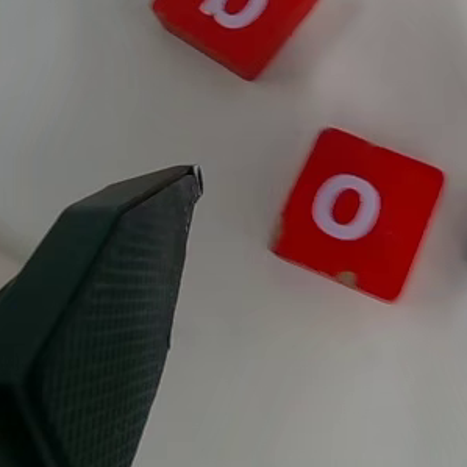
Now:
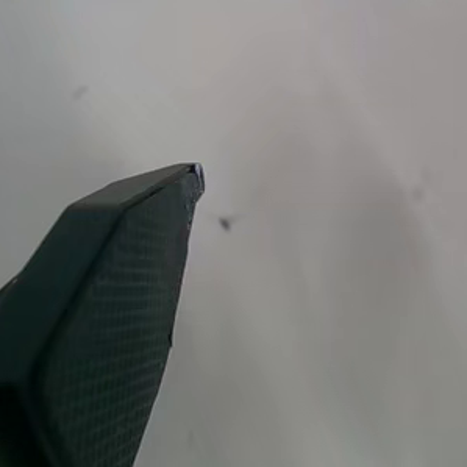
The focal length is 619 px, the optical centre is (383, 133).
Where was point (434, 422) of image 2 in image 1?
out of view
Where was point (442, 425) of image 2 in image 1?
out of view
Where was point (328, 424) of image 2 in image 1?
out of view
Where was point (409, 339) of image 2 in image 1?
out of view
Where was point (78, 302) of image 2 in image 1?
on the gripper
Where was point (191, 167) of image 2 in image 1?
on the gripper
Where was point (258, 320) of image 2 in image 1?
out of view
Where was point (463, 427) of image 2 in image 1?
out of view
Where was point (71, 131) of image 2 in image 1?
out of view
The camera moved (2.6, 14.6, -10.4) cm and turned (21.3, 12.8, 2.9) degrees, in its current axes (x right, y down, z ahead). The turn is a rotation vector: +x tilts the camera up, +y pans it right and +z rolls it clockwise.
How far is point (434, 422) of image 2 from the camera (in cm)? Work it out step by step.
In image 1: out of view, so can't triangulate
Estimated depth ~ 13.0 cm
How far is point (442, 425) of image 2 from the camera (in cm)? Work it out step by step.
In image 1: out of view, so can't triangulate
Estimated depth ~ 13.0 cm
